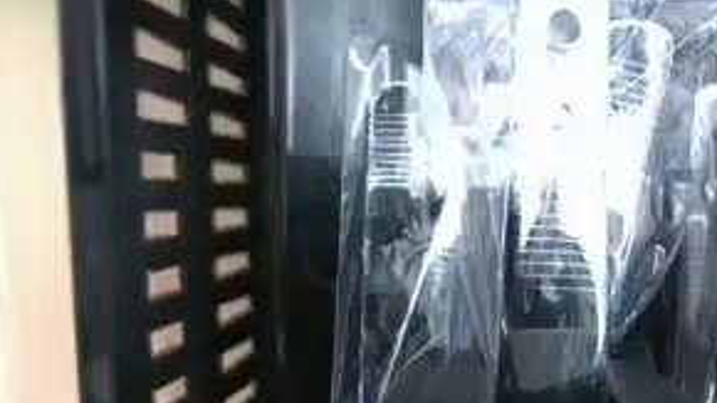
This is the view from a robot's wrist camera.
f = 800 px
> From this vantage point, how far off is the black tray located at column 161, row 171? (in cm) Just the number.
10.0
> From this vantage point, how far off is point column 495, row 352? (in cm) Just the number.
10.2
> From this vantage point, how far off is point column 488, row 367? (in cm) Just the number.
9.7
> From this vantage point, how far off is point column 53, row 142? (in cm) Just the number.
14.1
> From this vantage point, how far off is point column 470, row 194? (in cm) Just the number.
10.4
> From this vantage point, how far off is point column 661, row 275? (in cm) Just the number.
10.0
